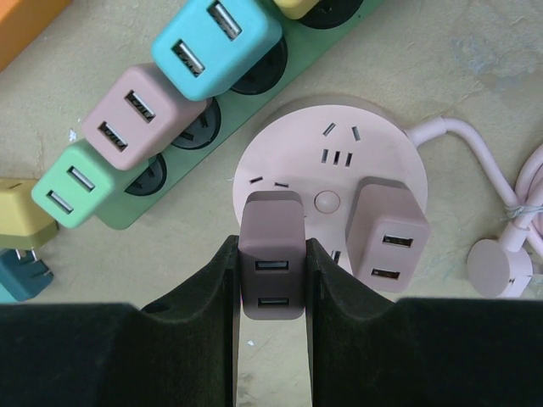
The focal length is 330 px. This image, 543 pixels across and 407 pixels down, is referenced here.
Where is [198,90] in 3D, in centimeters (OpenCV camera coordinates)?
(-2.8, -4.2, 11.9)

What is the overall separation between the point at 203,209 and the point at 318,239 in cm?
8.5

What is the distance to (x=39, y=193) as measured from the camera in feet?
0.483

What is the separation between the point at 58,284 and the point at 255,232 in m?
0.243

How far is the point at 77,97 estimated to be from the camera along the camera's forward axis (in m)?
0.205

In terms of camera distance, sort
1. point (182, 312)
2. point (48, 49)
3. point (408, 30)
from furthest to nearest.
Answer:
point (48, 49), point (408, 30), point (182, 312)

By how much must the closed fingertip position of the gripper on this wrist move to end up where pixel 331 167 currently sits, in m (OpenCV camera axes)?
(0.030, -0.037, 0.028)

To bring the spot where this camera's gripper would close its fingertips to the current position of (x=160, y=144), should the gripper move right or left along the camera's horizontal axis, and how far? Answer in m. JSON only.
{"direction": "left", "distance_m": 0.049}

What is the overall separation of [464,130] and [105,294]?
0.293 m

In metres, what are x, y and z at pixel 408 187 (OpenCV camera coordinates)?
(0.070, -0.011, 0.178)

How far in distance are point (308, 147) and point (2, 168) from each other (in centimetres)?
22.0

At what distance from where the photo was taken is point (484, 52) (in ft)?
0.560

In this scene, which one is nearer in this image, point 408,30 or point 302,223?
point 302,223

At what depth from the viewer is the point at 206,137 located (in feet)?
0.576

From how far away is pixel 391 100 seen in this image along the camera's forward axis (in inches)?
7.33

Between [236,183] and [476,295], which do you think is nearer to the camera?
[236,183]

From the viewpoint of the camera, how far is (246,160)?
0.180m

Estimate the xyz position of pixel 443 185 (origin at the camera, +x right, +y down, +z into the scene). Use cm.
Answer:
(10.3, -1.4, 20.6)

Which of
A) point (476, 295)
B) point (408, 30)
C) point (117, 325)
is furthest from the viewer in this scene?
point (476, 295)

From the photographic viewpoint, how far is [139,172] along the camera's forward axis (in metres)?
0.165

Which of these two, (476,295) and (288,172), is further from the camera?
(476,295)

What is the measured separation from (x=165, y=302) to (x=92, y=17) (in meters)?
0.182

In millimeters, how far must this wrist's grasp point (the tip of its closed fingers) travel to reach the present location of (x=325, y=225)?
54

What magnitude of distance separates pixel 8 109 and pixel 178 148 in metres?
0.127

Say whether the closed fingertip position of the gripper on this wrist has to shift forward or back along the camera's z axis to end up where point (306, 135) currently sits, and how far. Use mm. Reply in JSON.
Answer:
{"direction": "forward", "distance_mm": 21}

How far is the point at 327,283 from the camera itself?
91 mm

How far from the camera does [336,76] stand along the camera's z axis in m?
0.184
